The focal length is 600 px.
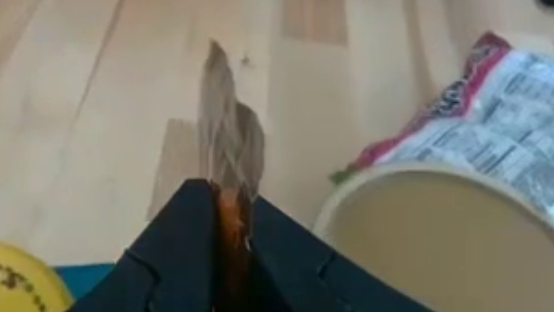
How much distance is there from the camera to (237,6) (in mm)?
349

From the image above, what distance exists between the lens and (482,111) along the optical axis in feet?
0.884

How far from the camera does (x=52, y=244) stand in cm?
23.0

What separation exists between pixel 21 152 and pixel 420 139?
0.169 metres

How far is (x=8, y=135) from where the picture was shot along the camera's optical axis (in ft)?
0.845

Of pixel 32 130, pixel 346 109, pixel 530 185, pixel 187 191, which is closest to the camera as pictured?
pixel 187 191

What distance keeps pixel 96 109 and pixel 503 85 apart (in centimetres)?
18.2

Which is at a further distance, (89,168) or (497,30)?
(497,30)

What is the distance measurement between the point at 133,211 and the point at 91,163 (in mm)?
31

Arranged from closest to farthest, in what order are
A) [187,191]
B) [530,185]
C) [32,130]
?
[187,191] < [530,185] < [32,130]

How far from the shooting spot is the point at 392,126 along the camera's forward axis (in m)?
0.310

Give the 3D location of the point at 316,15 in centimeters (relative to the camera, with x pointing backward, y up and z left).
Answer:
(-35.8, 8.3, -2.2)

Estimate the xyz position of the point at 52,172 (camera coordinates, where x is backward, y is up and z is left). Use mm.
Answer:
(-251, -8, 98)

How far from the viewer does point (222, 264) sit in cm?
8.8

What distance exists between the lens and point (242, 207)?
9.1 centimetres

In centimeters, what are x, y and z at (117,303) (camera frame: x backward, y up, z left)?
(-6.2, -1.5, 1.7)

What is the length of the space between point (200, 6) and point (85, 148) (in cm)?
12.4

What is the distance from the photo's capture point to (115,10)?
0.327m

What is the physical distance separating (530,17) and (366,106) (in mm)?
147

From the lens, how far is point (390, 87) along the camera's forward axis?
328 mm

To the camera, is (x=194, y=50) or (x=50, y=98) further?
(x=194, y=50)

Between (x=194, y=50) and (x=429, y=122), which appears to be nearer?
(x=429, y=122)

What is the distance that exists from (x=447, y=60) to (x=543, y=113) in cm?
9.7
